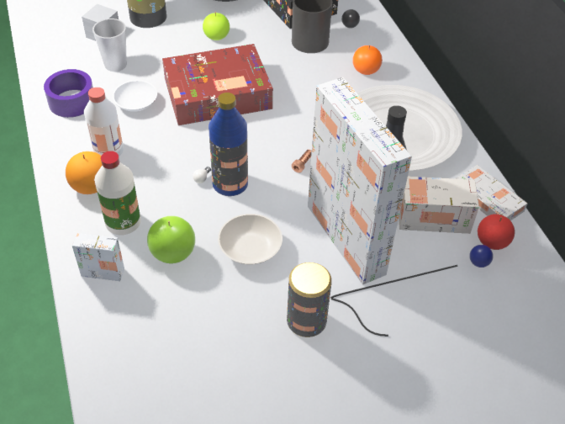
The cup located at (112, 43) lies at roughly 1.6 metres from the camera.
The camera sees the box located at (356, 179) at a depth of 1.2 metres.
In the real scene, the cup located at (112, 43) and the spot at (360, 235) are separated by 0.7 metres, point to point.
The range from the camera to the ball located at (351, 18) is 1.8 metres.
